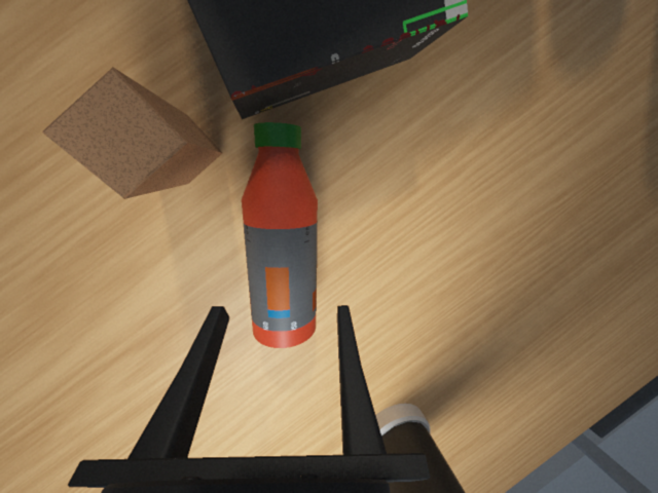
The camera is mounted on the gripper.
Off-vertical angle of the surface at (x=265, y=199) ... 58 degrees
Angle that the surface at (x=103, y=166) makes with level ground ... 0 degrees
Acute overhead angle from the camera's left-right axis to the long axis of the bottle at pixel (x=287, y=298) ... 88 degrees
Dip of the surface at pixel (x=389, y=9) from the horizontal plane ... 0 degrees
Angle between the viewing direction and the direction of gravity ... 23 degrees
